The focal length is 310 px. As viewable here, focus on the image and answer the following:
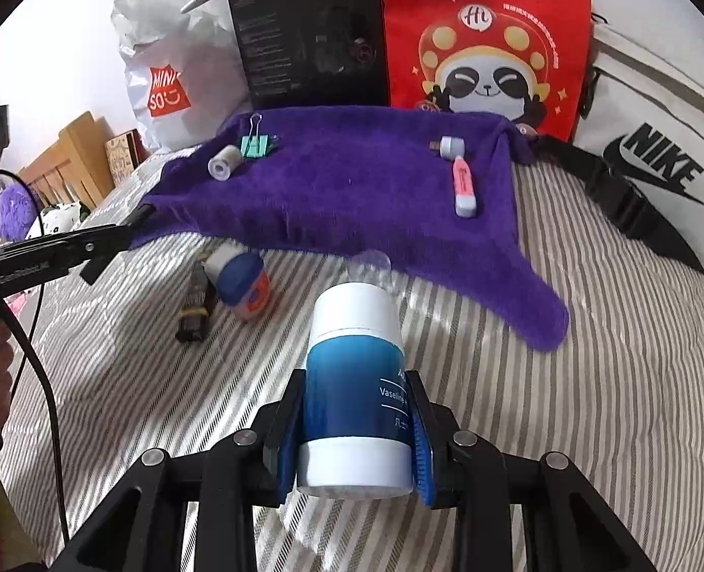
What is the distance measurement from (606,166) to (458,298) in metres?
0.22

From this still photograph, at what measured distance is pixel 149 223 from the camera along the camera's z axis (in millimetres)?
261

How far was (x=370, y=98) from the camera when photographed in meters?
0.35

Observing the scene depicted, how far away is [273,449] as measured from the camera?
68 mm

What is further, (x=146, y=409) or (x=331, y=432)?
(x=146, y=409)

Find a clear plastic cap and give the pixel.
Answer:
(371, 264)

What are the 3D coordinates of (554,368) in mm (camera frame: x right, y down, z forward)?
(115, 46, 146)

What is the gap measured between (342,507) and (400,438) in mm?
72

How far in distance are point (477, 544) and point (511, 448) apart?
0.348 feet

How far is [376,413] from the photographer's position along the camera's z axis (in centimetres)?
8.2

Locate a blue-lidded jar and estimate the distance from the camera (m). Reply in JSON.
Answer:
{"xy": [244, 282], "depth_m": 0.173}

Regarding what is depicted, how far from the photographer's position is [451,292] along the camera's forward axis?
0.19 meters

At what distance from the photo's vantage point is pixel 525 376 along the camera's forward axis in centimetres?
14.7

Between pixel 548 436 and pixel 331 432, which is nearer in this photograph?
pixel 331 432

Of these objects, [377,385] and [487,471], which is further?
[377,385]

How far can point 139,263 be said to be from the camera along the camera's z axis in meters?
0.25

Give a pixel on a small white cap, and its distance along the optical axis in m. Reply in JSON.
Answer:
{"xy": [452, 146], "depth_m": 0.269}

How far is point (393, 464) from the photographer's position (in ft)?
0.24

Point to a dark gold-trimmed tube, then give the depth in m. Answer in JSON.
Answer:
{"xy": [196, 305], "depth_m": 0.194}

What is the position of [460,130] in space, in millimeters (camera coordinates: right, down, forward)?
(113, -166, 287)

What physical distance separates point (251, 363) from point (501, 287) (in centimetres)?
15.1
